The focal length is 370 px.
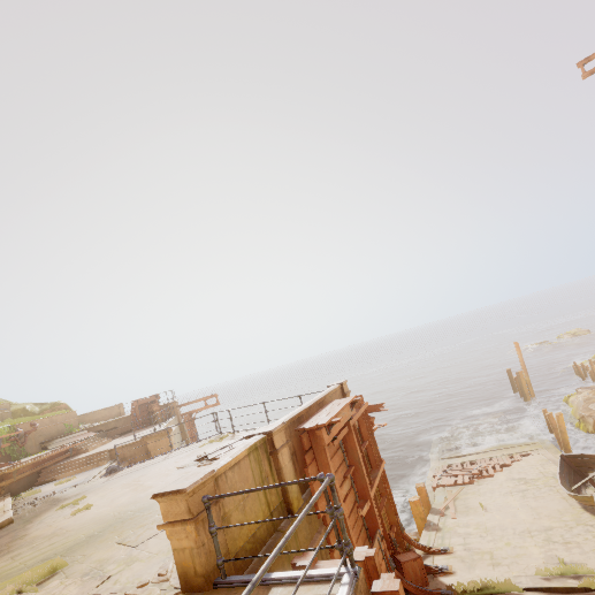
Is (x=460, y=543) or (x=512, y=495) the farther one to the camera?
(x=512, y=495)

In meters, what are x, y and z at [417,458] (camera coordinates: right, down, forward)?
(9.34, 12.61, 28.00)

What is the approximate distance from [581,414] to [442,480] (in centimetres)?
1068

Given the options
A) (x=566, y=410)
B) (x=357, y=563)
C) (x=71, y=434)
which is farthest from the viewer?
(x=566, y=410)

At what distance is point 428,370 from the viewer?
76675 mm

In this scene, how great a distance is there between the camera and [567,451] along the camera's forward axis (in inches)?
763

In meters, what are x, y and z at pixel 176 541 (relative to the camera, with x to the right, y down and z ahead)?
(-1.44, 2.93, 4.30)

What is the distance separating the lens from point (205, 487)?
4582 mm

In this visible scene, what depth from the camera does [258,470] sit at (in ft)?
19.6

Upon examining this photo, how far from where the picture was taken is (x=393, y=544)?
973cm

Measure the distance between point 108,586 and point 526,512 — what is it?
517 inches

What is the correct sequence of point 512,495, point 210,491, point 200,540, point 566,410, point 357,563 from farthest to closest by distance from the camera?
point 566,410 → point 512,495 → point 210,491 → point 200,540 → point 357,563

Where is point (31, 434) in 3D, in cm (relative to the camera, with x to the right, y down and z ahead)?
(-1560, 811, 2149)

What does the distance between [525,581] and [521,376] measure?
89.1ft

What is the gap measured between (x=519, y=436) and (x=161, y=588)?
86.1 feet

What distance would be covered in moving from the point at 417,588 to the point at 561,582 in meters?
3.08

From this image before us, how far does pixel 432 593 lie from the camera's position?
823 cm

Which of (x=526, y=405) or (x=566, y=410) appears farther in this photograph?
(x=526, y=405)

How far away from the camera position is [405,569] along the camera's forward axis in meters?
8.77

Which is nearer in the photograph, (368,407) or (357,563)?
(357,563)

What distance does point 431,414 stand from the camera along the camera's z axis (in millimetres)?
39840

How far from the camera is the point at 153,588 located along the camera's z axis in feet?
14.7

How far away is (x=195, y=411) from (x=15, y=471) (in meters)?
15.8
